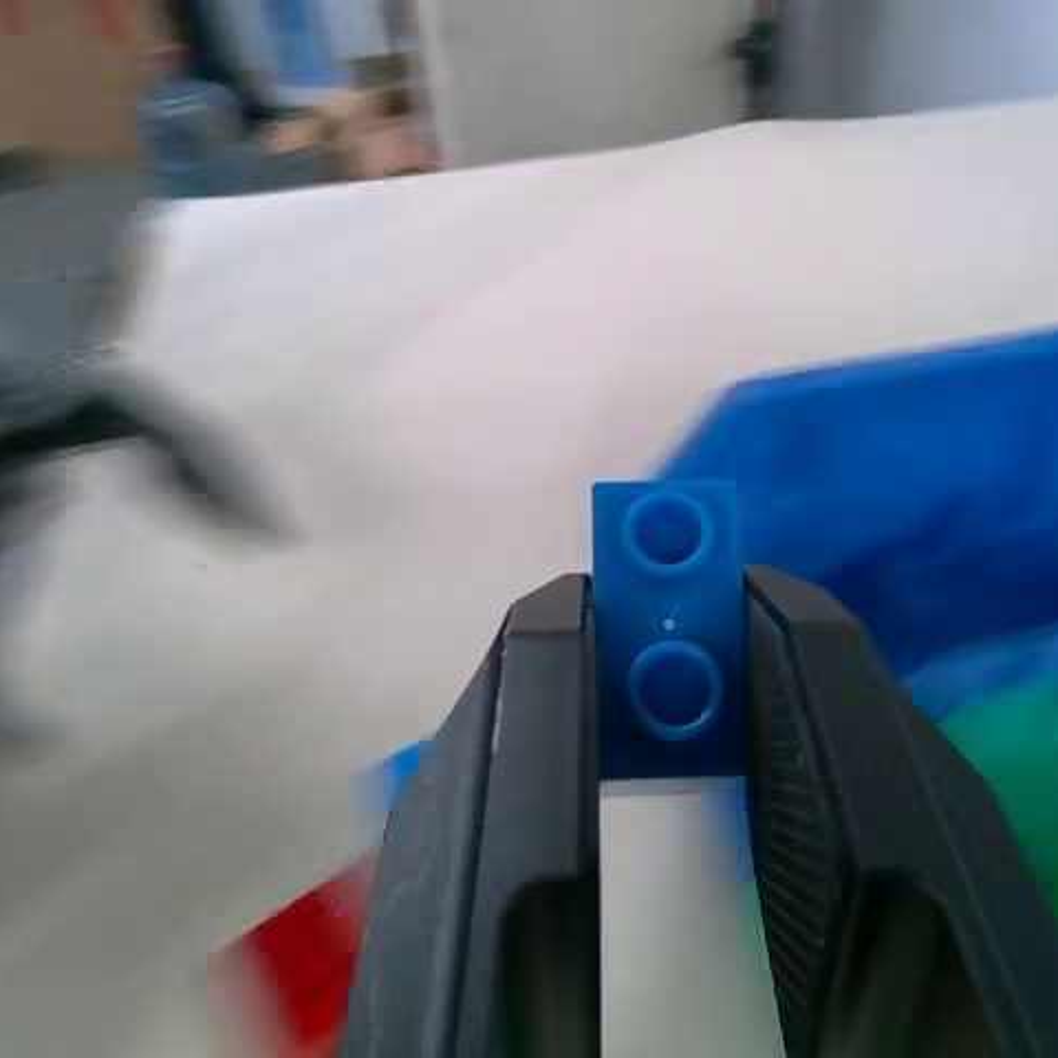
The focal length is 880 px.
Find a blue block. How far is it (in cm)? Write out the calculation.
Position in the image: (666, 571)
Opposite edges: (665, 486), (673, 777)
Span in the image = sqrt((673 - 665)**2 + (777 - 486)**2) = 291 px
Real span ~ 3.0 cm
Distance from the camera = focal length * real span / span in the image = 880 * 3.0 / 291 = 9.1 cm
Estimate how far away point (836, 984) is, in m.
0.062
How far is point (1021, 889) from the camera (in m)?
0.058
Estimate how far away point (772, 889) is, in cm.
7.6
